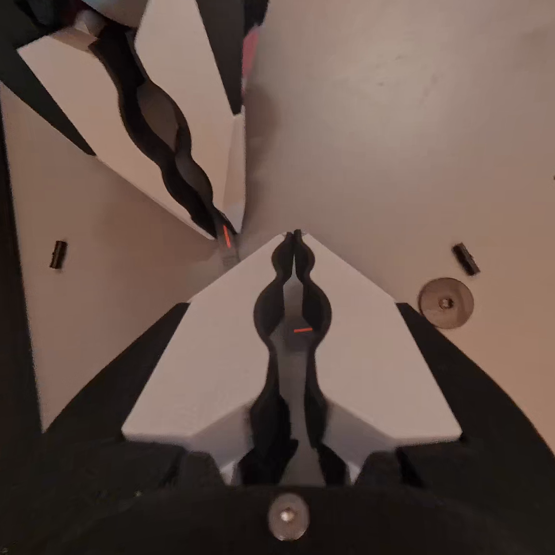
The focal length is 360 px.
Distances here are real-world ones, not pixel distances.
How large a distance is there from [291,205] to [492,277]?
10.3 centimetres

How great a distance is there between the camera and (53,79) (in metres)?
0.128

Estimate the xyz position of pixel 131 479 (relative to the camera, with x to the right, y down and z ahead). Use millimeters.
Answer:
(-23, 32, 59)

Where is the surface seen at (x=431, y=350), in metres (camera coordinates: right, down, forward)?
(0.036, 0.016, 0.080)

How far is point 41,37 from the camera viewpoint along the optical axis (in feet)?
0.391

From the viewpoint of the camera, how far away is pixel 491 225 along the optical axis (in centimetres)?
16.3

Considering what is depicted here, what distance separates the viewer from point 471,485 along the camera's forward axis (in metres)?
0.056

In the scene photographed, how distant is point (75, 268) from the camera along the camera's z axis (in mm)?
210

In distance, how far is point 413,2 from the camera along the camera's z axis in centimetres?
17.6

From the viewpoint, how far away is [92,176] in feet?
0.692

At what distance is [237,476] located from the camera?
180 millimetres

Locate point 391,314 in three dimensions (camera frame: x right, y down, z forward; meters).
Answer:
(0.030, 0.009, 0.090)

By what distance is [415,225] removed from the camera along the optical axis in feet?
0.561

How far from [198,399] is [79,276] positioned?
6.71 inches
